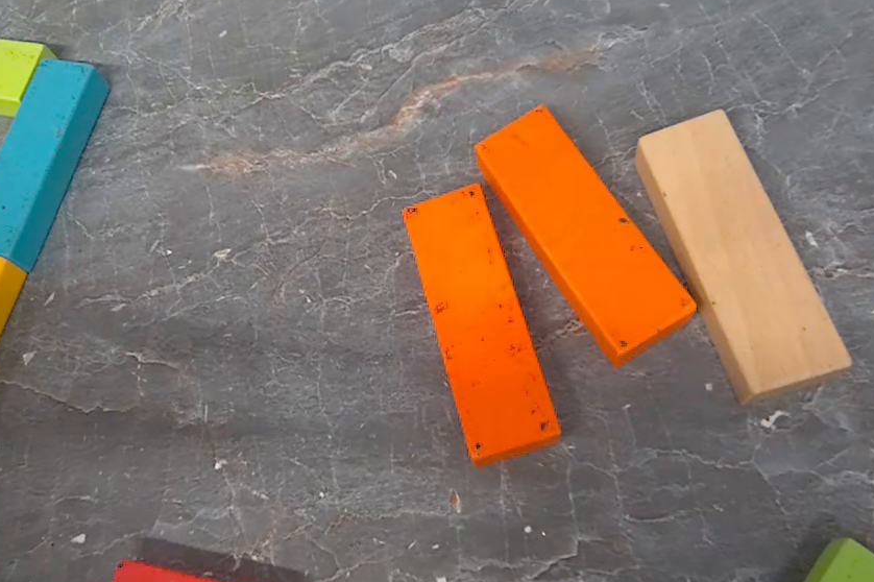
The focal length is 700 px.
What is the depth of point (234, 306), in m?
0.275
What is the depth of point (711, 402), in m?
0.225
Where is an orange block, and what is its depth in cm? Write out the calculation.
Pixel: (620, 285)
Endpoints: (509, 125), (659, 341)
Span in the image = √((659 − 509)² + (341 − 125)²) = 263 px
Actual span ≈ 9.0 cm
Distance from the camera = focal length × actual span ÷ span in the image = 700 × 9.0 ÷ 263 = 24.0 cm
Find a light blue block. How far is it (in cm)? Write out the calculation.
Pixel: (49, 134)
Endpoints: (2, 146), (72, 176)
Span in the image = √((72 − 2)² + (176 − 146)²) = 76 px
Actual span ≈ 3.3 cm
Distance from the camera = focal length × actual span ÷ span in the image = 700 × 3.3 ÷ 76 = 30.4 cm
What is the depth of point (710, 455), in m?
0.220
